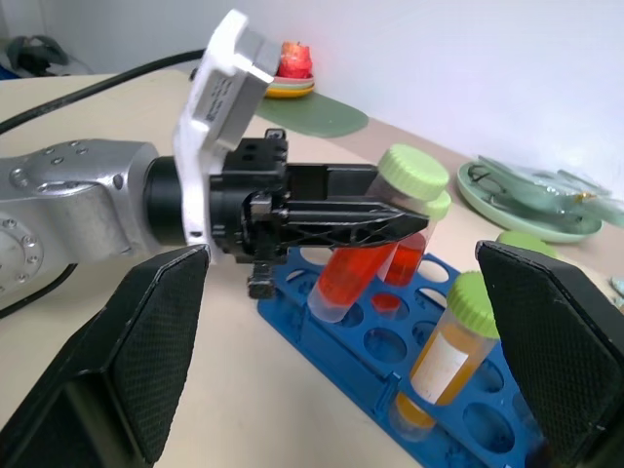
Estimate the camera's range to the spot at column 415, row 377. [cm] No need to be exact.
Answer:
Roughly 22 cm.
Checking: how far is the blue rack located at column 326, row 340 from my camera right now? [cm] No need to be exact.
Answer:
Roughly 25 cm.
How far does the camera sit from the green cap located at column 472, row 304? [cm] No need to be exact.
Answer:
Roughly 17 cm.
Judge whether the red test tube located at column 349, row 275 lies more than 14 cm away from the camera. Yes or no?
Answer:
Yes.
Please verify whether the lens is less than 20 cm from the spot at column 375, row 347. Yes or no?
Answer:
No.
